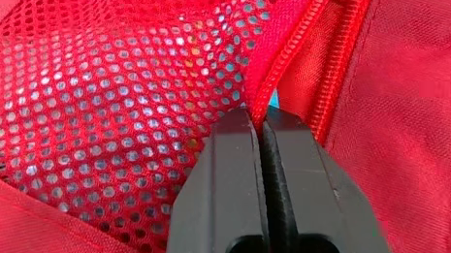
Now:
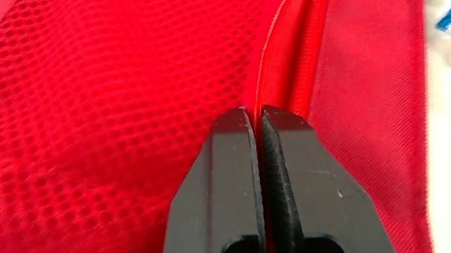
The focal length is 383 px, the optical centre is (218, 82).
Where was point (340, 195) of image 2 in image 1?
on the gripper
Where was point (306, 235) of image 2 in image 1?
on the gripper
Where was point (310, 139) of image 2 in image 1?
on the gripper
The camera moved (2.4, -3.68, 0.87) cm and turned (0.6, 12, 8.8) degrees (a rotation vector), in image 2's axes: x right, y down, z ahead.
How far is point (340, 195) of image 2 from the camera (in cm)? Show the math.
Same point in image 1: it moves with the camera, so can't triangulate
Depth by eye: about 6.2 cm
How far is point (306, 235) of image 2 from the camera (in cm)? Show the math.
Same point in image 1: it moves with the camera, so can't triangulate
Depth by eye: about 5.6 cm
